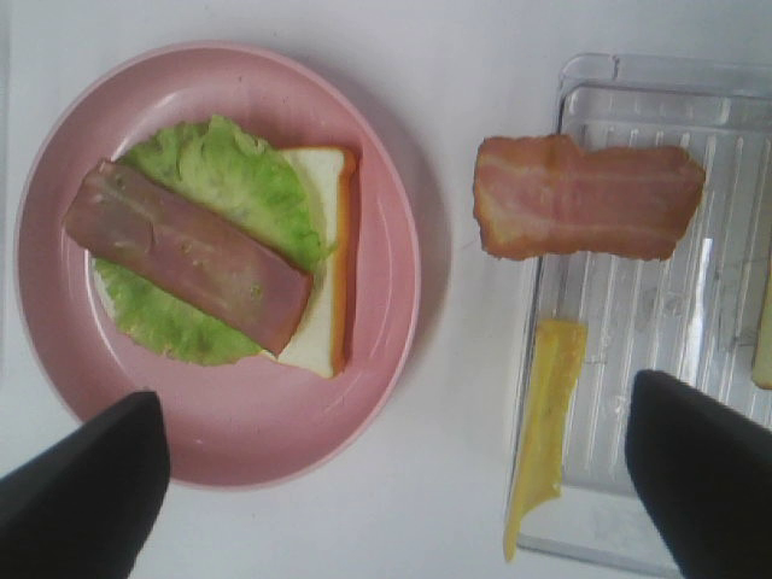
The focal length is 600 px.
best vertical move in the frame to get closer to the bacon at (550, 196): up
to line up with the gripper, the tray at (679, 316) should go in the frame to the left.
Horizontal move in the image needed to bring the bacon to the tray at (679, 316): right.
